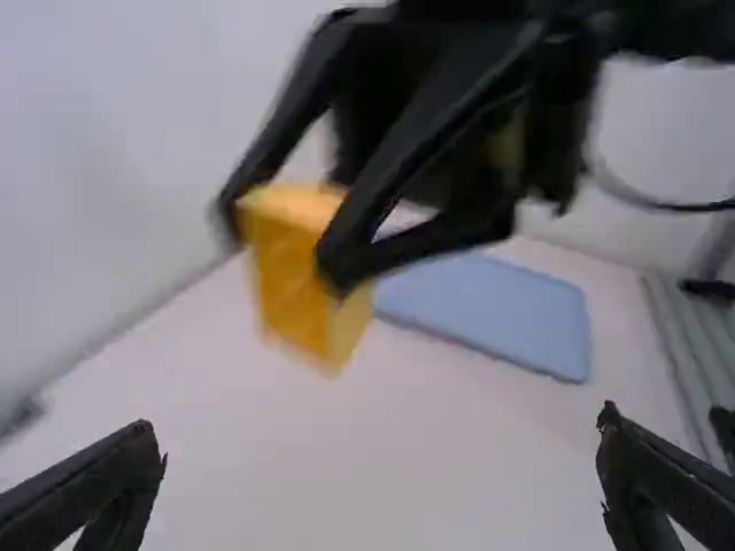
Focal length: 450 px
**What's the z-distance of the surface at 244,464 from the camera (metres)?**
0.42

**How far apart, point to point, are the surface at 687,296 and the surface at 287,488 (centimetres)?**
74

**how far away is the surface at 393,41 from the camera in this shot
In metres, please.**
0.14

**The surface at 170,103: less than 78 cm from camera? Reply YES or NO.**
YES

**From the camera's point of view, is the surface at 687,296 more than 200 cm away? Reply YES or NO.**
NO

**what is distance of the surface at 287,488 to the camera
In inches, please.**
16

